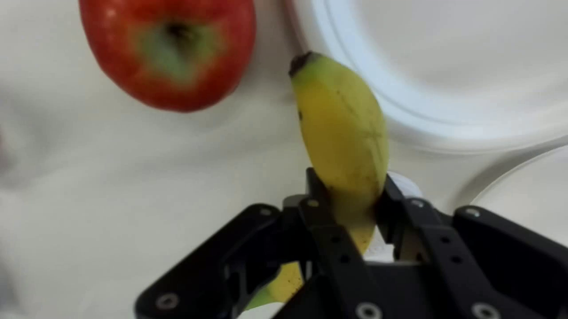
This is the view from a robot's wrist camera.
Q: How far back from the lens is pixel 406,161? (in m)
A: About 0.221 m from the camera.
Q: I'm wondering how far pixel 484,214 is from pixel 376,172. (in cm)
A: approx 4.1 cm
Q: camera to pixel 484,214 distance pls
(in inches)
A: I'd say 4.7 in.
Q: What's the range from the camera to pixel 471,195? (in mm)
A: About 235 mm.
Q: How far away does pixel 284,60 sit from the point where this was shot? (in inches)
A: That's 7.2 in.
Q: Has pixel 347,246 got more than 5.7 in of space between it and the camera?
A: No
